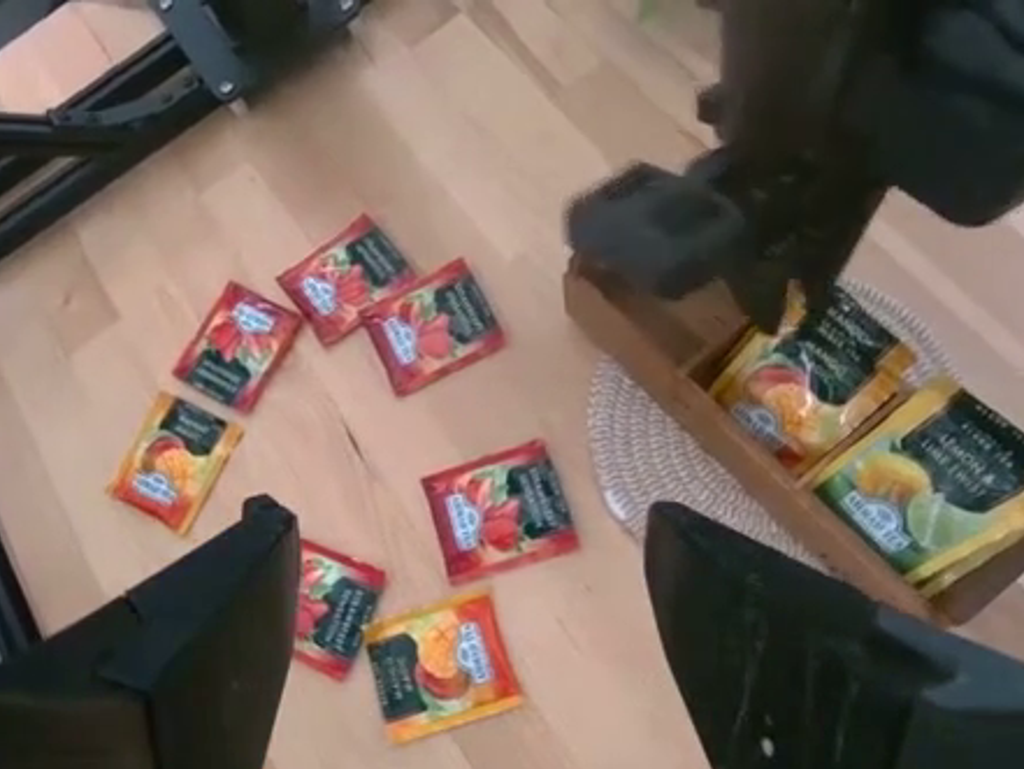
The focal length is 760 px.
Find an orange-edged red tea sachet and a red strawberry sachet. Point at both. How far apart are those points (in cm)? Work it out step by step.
Orange-edged red tea sachet: pixel (440, 658), depth ≈ 41.6 cm
Red strawberry sachet: pixel (500, 509), depth ≈ 43.2 cm
Difference in the image plane ≈ 8.7 cm
Depth difference = 43.2 − 41.6 = 1.6 cm
Distance = √(difference in the image plane² + depth difference²) = √(8.7² + 1.6²) = 8.8 cm
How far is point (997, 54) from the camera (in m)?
0.200
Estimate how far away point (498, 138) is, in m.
0.510
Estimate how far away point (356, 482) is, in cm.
46.0
